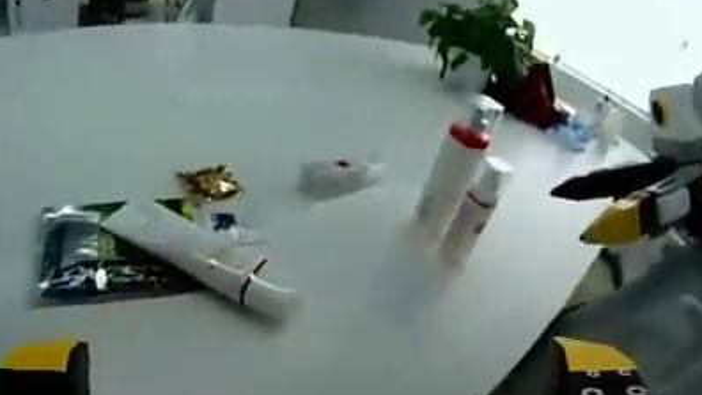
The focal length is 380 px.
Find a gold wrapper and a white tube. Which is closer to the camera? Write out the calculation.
Gold wrapper: at (206, 185), depth ≈ 40.7 cm
White tube: at (206, 255), depth ≈ 29.2 cm
Comparison: 29.2 < 40.7
Closer: white tube
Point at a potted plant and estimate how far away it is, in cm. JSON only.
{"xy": [481, 43], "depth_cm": 93.8}
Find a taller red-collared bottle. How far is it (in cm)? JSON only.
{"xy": [465, 142], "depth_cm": 36.1}
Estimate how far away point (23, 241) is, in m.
0.267
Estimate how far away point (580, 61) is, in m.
1.911
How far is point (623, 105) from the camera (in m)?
1.704
